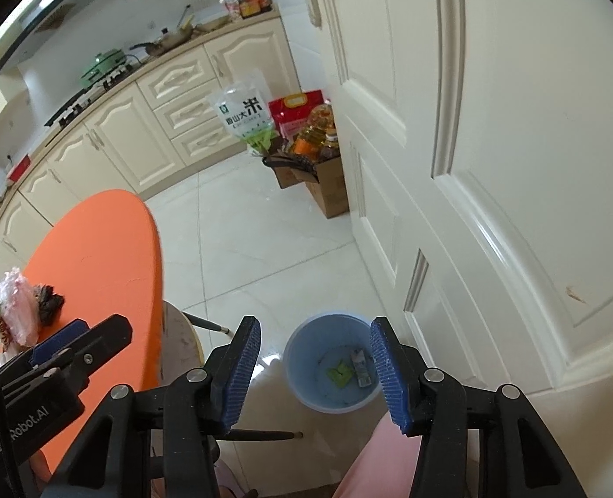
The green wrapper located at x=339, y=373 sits 79.3 cm from the camera.
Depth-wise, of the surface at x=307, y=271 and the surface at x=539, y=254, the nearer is the surface at x=539, y=254.
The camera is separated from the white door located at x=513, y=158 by 16.2 cm.
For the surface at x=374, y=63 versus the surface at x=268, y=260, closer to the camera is the surface at x=374, y=63.
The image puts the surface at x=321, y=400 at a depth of 68.0 cm.
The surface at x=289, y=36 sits 111.9 cm from the camera.
